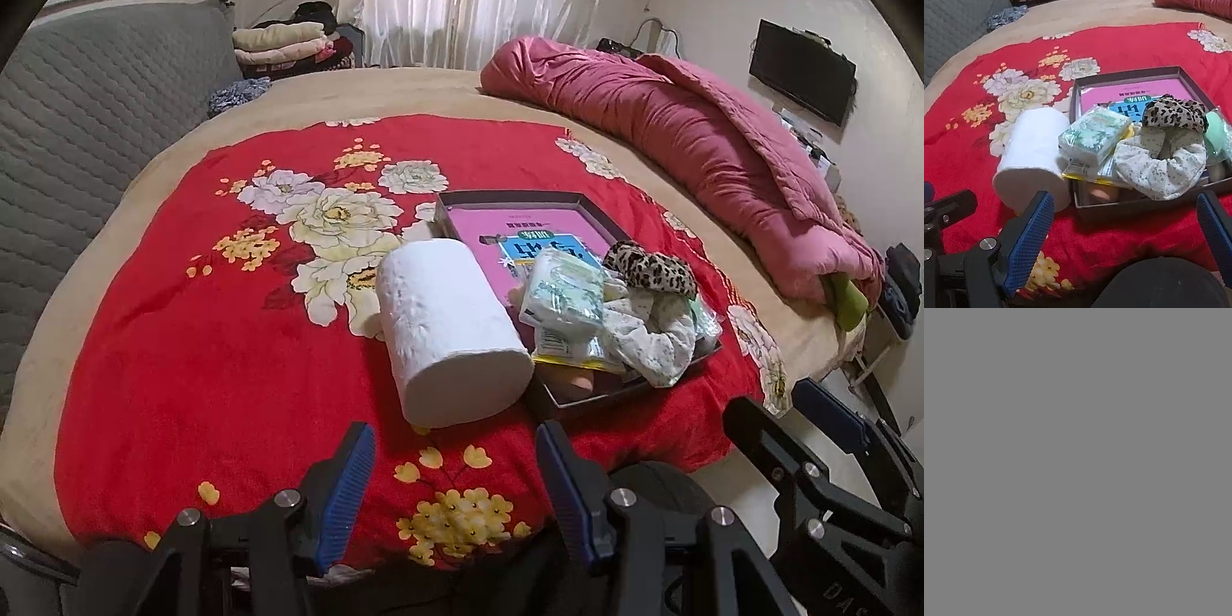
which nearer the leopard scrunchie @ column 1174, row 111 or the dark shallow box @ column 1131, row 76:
leopard scrunchie
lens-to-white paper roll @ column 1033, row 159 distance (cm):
26
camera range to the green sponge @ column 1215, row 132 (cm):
23
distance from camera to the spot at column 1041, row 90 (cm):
55
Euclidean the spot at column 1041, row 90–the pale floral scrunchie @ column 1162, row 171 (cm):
40
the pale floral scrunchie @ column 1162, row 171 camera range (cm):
22
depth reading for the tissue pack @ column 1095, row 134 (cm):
26
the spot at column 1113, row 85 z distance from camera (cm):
47
